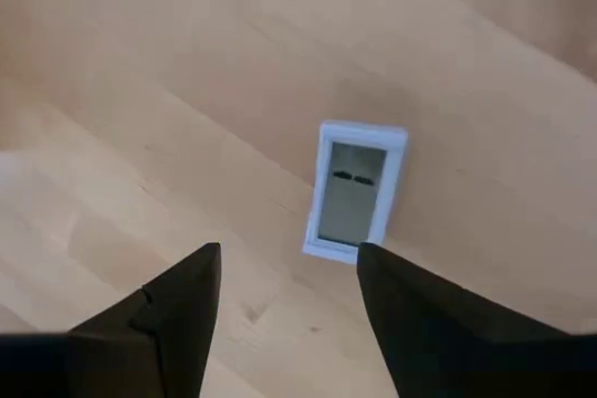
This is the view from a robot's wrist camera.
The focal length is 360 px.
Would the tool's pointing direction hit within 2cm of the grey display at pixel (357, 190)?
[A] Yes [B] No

B

